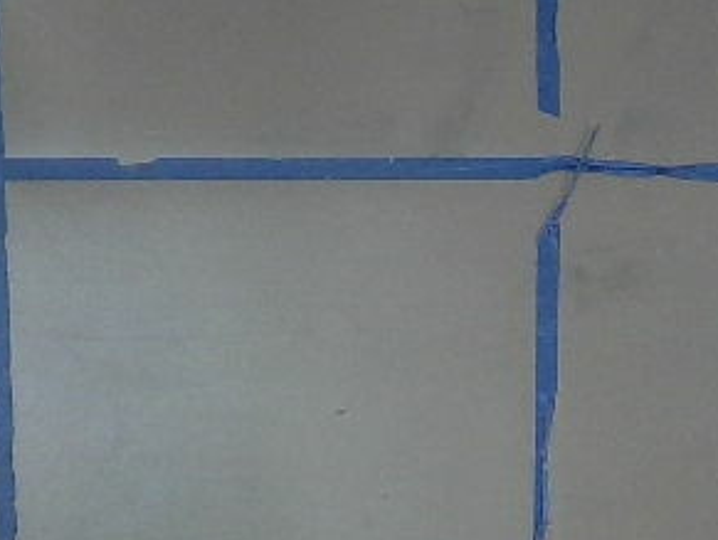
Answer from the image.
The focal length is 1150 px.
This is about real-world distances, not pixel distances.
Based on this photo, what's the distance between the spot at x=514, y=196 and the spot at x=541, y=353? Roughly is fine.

3 in

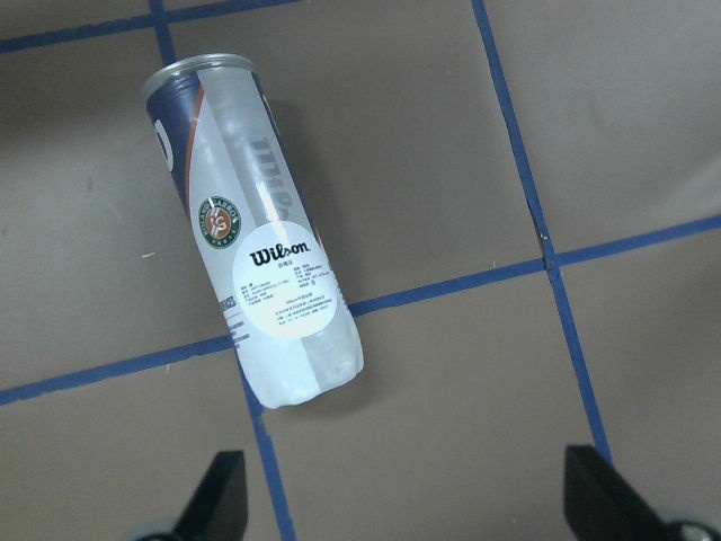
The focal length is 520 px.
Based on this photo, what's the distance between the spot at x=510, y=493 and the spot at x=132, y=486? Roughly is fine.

10 in

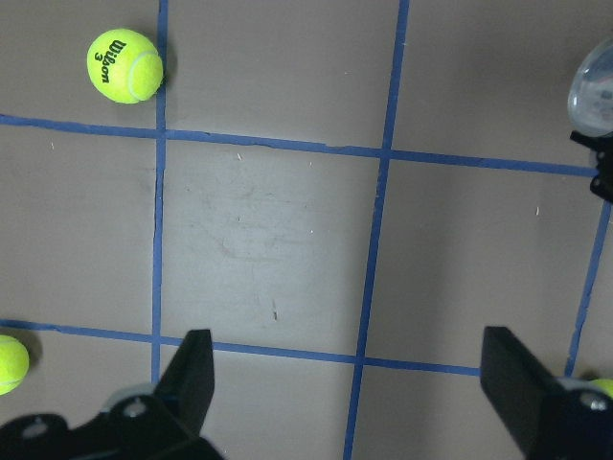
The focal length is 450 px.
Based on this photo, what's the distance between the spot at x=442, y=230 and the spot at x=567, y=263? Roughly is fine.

6 in

